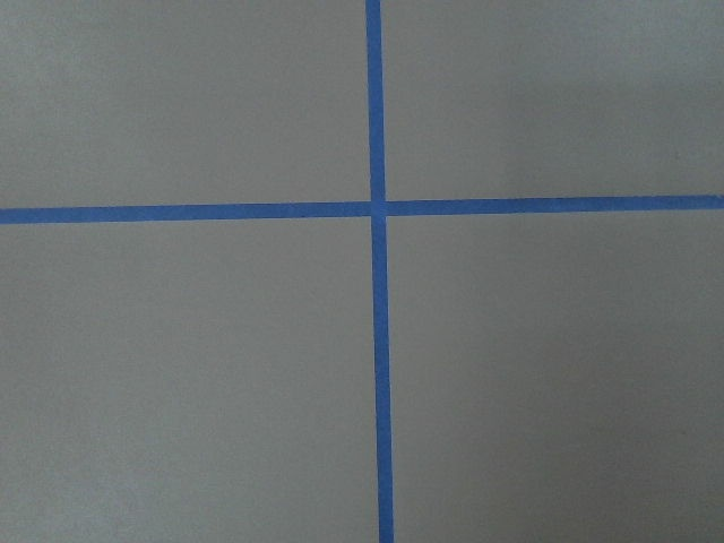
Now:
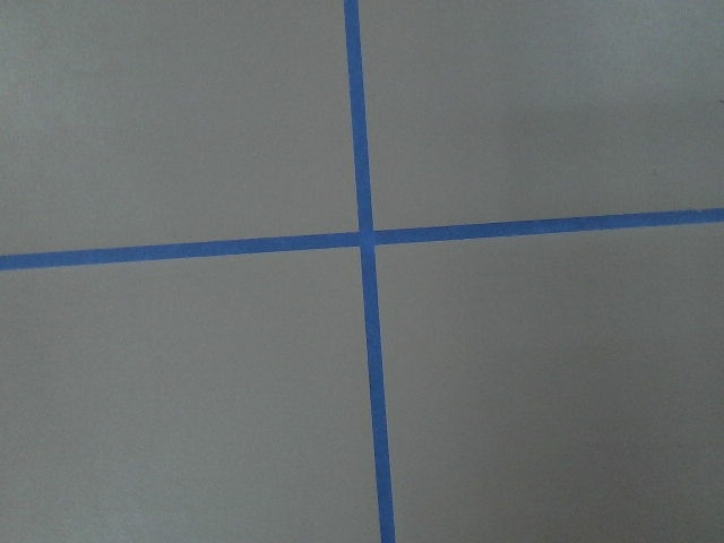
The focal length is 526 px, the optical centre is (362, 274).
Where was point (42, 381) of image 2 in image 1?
[37, 341]
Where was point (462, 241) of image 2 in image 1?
[475, 216]
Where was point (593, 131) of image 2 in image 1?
[614, 109]
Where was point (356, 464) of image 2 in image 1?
[358, 438]
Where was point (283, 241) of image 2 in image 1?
[292, 208]
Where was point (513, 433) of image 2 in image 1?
[517, 413]
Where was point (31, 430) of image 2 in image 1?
[24, 391]
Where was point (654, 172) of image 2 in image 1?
[673, 154]
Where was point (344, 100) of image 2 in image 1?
[361, 64]
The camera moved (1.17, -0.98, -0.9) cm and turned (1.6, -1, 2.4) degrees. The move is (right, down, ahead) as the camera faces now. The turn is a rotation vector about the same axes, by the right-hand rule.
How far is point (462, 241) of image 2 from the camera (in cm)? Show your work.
Same point in image 1: (475, 216)
Lens distortion: small
Corrected for the turn = (475, 216) rotated by (-1.6, 1, -2.4) degrees = (482, 226)
Disparity in x = 482 - 462 = 20 px
Pixels from centre = 482 - 362 = 120 px
Depth = (focal length * move right - pixels from centre * move ahead) / disparity = (526 * 1.17 - 120 * (-0.9)) / 20 = (615.42 - (-108)) / 20 = 723.42 / 20 = 36.2 cm
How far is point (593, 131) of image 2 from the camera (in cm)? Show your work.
Same point in image 1: (614, 109)
Lens distortion: small
Corrected for the turn = (614, 109) rotated by (-1.6, 1, -2.4) degrees = (616, 113)
Disparity in x = 616 - 593 = 23 px
Pixels from centre = 616 - 362 = 254 px
Depth = (focal length * move right - pixels from centre * move ahead) / disparity = (526 * 1.17 - 254 * (-0.9)) / 23 = (615.42 - (-228.6)) / 23 = 844.02 / 23 = 36.7 cm
